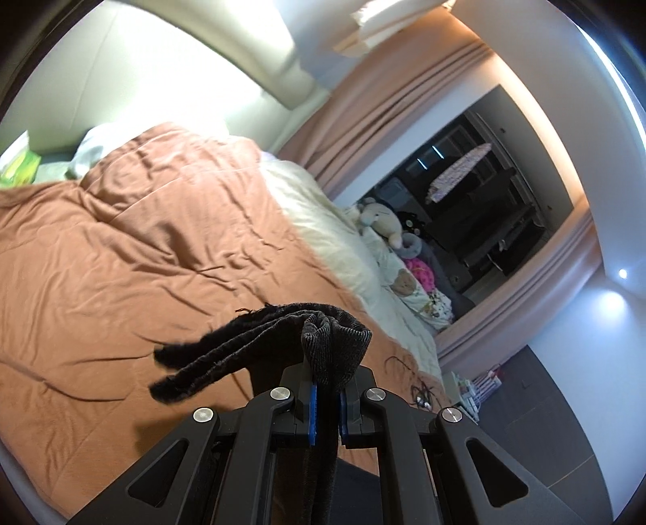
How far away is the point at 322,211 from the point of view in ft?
4.150

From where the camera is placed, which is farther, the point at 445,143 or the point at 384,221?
the point at 445,143

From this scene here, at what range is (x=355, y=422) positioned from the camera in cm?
7.0

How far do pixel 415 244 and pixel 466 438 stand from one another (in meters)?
1.816

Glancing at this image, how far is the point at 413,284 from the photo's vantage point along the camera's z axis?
1.717 m

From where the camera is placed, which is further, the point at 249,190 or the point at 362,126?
the point at 362,126

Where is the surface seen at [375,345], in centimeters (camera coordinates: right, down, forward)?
(19.5, 24.8, 91.5)

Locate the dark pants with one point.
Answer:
[283, 339]

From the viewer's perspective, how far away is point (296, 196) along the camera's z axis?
3.569 ft

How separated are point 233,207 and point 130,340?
45.8 centimetres

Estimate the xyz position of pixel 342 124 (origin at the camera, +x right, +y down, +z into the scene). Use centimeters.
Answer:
(11.5, -96.9, 133.2)

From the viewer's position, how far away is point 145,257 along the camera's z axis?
0.388 metres

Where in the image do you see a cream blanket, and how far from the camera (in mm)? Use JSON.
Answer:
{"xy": [339, 242], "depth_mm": 1117}

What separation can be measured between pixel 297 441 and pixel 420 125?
5.738 feet

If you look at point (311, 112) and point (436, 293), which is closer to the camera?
point (311, 112)

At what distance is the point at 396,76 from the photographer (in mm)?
1146

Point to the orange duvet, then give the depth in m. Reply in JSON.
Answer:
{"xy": [141, 250], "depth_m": 0.382}

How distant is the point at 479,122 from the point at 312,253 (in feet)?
7.251

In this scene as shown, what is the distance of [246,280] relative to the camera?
0.603 m

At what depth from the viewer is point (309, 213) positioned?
1.100 metres
